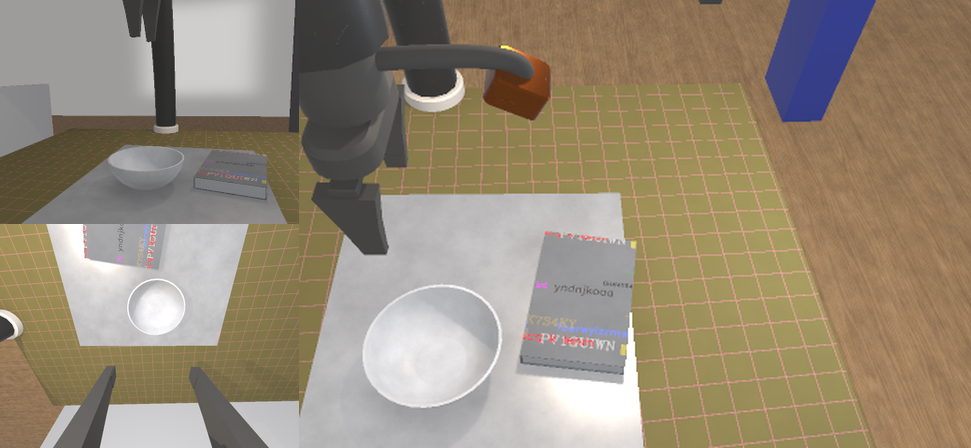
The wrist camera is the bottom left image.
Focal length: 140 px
Q: From the viewpoint of this shot, is the book @ <125, 234> under 15 centimetres away?
A: No
Q: How far does the camera sit from the bowl @ <156, 306>?
A: 37.3 centimetres
Q: How far is the surface at <76, 263> from me, looking through this camera?
A: 32.3 centimetres
Q: How far are the bowl @ <156, 306> and the book @ <125, 234> from each other?
A: 17.7 centimetres
Q: At what distance from the camera does the surface at <282, 419> appear?
A: 59.0 centimetres
Q: i need the depth for the surface at <257, 301>
A: 37.4 centimetres
